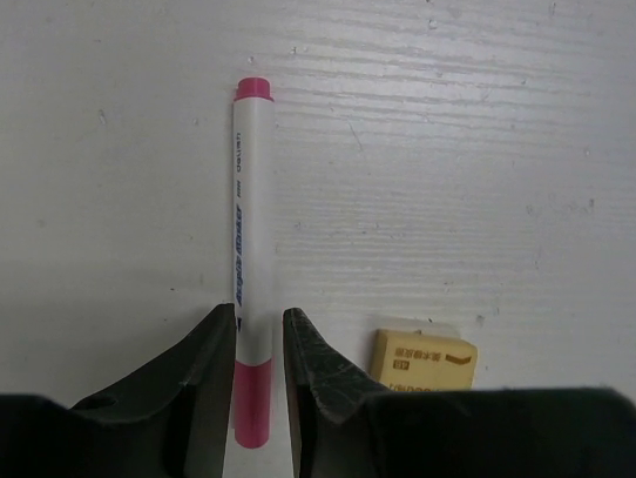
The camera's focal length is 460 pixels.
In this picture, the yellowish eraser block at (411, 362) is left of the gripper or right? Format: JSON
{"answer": "right"}
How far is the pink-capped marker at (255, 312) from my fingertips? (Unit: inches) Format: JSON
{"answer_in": 0.3}
